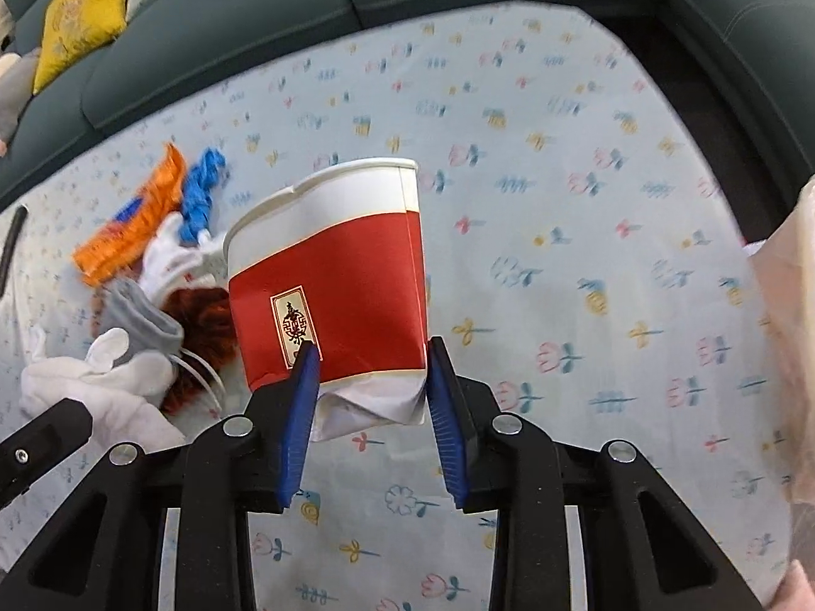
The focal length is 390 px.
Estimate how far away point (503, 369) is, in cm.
18.4
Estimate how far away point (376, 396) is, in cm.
11.4
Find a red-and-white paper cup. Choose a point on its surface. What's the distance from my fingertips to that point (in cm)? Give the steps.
Where the fingertips would meet: pixel (376, 364), depth ~ 12.9 cm
Red-and-white paper cup: pixel (326, 258), depth ~ 12.6 cm
Ahead = object depth - fingertip depth = 12.6 - 12.9 = -0.3 cm
Right of the fingertips ~ -1.6 cm
Down from the fingertips ~ -3.6 cm
Straight-line distance = sqrt(ahead**2 + right**2 + down**2) = sqrt((-0.3)**2 + (-1.6)**2 + (-3.6)**2) = 4.0 cm
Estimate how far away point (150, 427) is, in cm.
14.8
